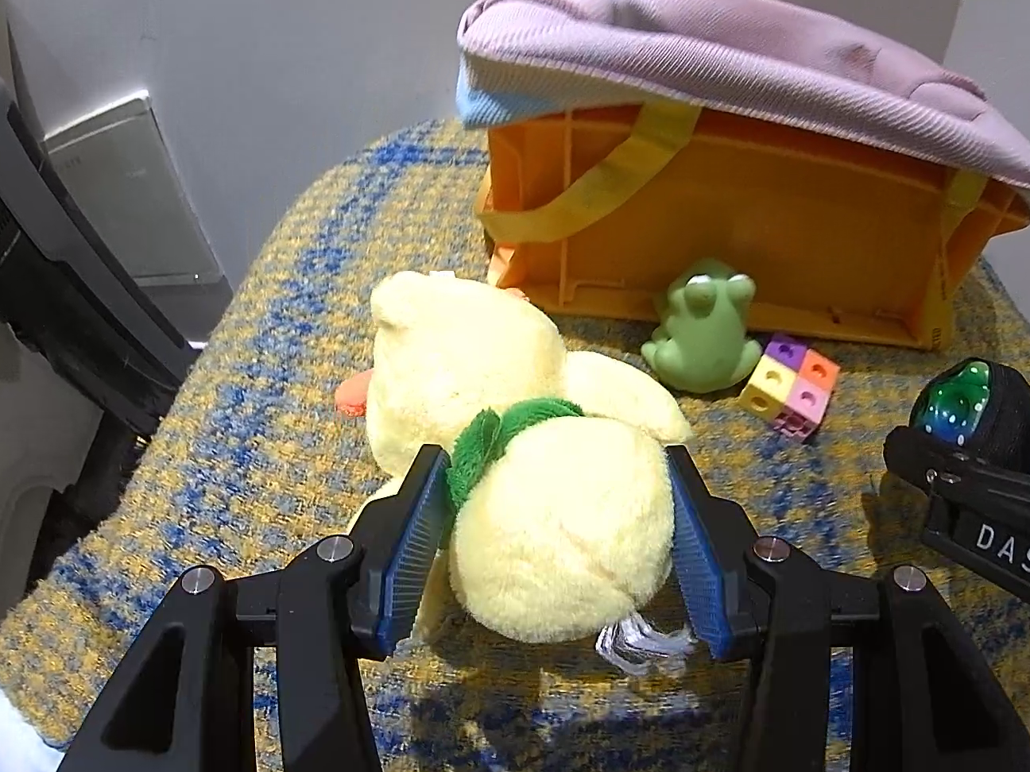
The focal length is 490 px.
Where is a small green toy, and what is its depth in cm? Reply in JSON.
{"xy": [700, 348], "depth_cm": 21.1}
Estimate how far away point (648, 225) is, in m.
0.217
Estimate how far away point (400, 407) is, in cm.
11.9
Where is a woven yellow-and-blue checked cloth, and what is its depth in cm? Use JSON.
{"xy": [488, 727], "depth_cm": 12.2}
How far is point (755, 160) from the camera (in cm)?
18.0
